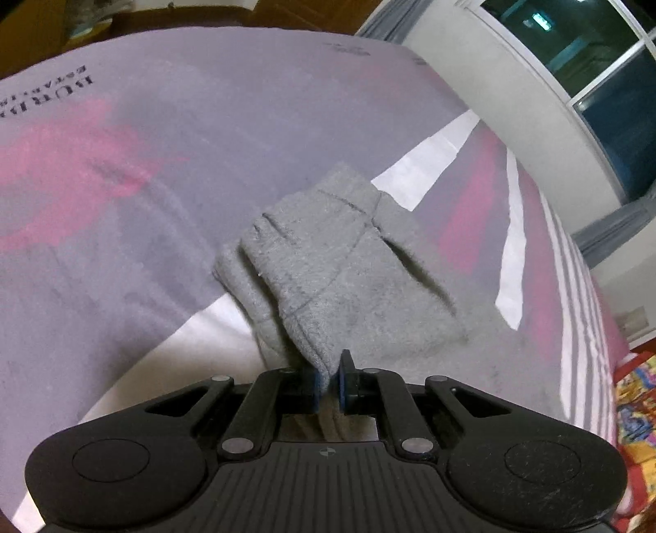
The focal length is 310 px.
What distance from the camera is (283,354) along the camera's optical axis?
6.05 inches

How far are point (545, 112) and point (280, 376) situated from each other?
6.658ft

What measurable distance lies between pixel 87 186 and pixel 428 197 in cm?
33.7

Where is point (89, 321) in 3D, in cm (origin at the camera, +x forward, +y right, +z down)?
(11.7, -11.8, 1.8)

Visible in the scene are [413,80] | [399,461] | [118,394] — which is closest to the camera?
[399,461]

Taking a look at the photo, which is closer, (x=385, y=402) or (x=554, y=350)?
(x=385, y=402)

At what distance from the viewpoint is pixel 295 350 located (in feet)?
0.506

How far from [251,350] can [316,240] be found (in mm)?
75

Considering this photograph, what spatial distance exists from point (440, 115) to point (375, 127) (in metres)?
0.347

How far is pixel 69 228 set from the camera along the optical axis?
4.88 inches

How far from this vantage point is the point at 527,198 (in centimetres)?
71.5

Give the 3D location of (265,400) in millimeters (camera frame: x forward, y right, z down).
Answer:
(82, -18, 33)

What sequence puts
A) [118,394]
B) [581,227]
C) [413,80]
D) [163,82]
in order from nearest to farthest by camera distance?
[118,394], [163,82], [413,80], [581,227]

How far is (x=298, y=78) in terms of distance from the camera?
31.4 cm

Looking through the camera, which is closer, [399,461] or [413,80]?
[399,461]

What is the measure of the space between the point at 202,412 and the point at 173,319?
8.7 centimetres

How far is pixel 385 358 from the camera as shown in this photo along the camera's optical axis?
0.174m

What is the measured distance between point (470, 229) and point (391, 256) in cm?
21.9

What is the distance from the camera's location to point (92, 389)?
0.346 feet

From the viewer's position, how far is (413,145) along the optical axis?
0.391 metres

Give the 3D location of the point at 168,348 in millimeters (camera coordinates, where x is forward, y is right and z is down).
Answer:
(136, -80, 32)

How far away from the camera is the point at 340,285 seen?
174mm

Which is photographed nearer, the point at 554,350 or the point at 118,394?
the point at 118,394
